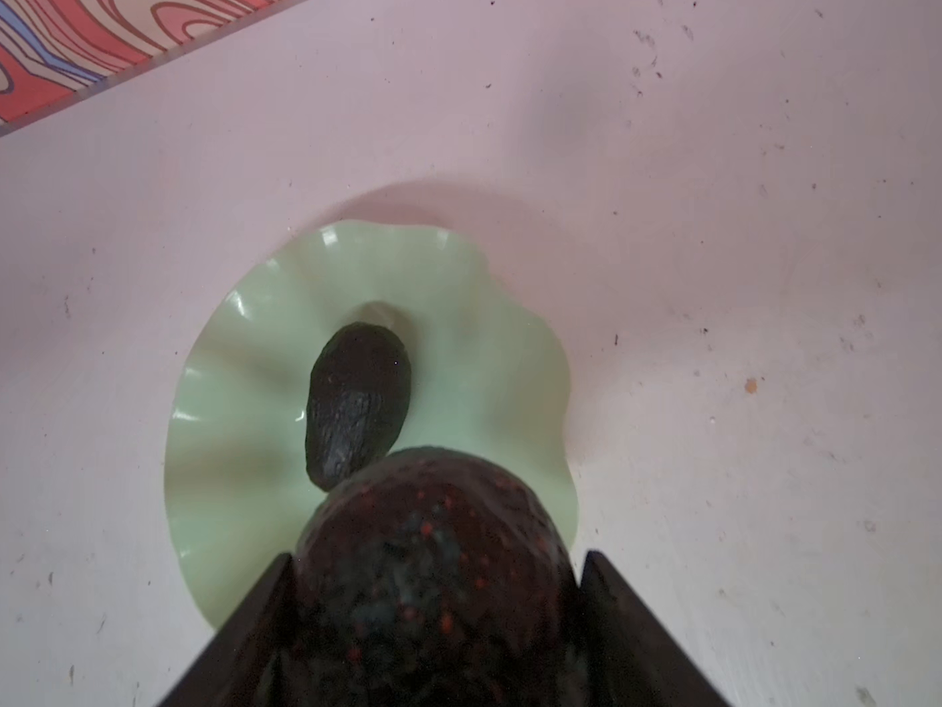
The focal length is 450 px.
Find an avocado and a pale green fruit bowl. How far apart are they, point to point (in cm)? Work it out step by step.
Avocado: pixel (358, 399), depth ~ 24.3 cm
Pale green fruit bowl: pixel (407, 279), depth ~ 26.7 cm
Gap across the image ~ 6.7 cm
Depth gap = 26.7 - 24.3 = 2.4 cm
Distance = sqrt(gap across the image**2 + depth gap**2) = sqrt(6.7**2 + 2.4**2) = 7.1 cm
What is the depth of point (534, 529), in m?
0.08
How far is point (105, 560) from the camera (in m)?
0.32
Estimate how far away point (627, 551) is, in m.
0.24
